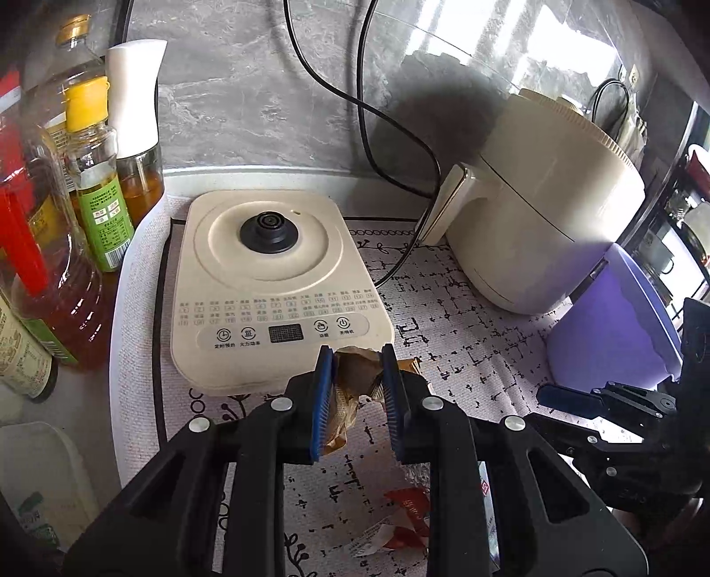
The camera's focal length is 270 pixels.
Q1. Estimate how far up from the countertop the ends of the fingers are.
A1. ~82mm

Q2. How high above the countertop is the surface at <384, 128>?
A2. ~118mm

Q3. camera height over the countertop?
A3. ~197mm

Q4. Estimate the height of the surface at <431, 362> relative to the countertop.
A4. ~0mm

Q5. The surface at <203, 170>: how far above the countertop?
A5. ~50mm

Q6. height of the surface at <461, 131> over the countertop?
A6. ~148mm

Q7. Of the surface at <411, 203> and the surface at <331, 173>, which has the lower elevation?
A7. The surface at <411, 203>

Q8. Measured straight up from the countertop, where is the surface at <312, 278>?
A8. ~28mm

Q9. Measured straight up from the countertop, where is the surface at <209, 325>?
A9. ~28mm

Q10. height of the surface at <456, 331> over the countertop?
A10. ~0mm

